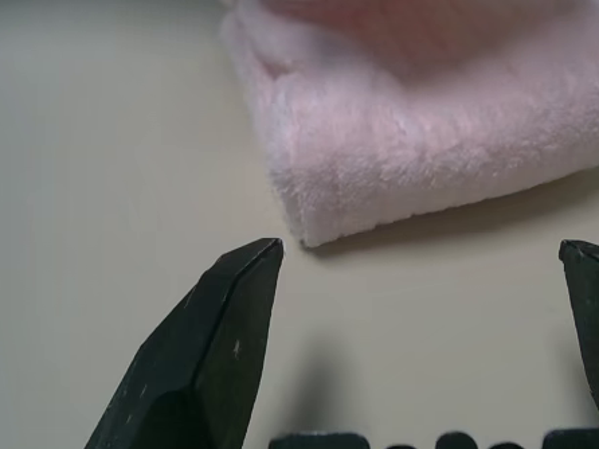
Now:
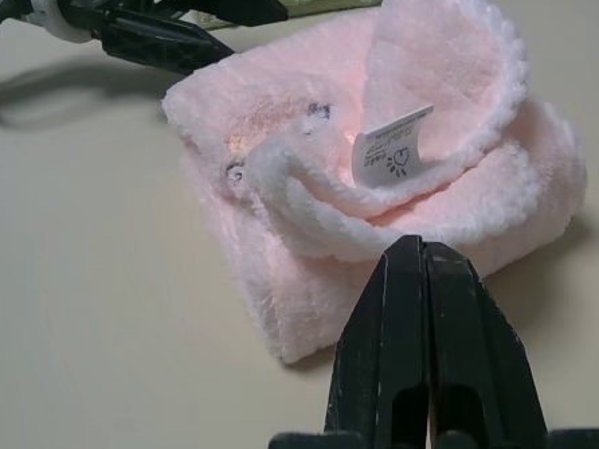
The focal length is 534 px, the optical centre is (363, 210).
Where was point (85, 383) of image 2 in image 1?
[101, 234]
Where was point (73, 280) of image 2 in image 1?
[94, 131]
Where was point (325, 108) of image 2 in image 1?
moved
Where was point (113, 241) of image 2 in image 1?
[138, 99]
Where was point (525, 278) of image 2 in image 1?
[559, 206]
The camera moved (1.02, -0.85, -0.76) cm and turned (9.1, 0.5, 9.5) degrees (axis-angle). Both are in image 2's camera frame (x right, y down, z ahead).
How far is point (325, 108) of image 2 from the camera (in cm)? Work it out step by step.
Same point in image 1: it moved, so can't triangulate
Estimated depth ≈ 22.0 cm
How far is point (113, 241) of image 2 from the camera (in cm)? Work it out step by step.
Same point in image 1: (138, 99)
Lens distortion: small
Corrected for the turn = (138, 99) rotated by (-9.1, -0.5, -9.5) degrees = (128, 223)
Shift in y = 223 − 241 = -18 px
Pixels from centre = 223 − 210 = 13 px
Depth = (focal length × move down − pixels from centre × move ahead) / shift = (534 × (-0.85) − 13 × (-0.76)) / (-18) = (-453.9 − (-9.88)) / (-18) = -444.02 / (-18) = 24.7 cm
